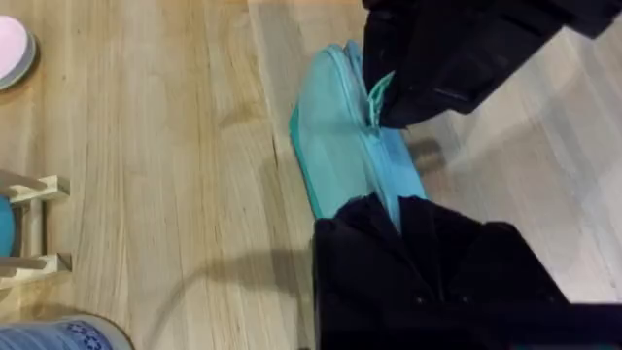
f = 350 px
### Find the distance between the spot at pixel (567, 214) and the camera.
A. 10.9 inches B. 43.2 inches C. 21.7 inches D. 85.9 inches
A

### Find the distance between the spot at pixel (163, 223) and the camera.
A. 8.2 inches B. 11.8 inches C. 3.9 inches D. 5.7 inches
B

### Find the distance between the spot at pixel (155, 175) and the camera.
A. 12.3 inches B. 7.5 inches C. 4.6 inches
A

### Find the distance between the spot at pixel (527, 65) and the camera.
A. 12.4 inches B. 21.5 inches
A

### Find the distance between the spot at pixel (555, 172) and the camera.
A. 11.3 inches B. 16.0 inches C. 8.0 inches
A

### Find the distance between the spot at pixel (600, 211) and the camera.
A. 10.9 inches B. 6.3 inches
A

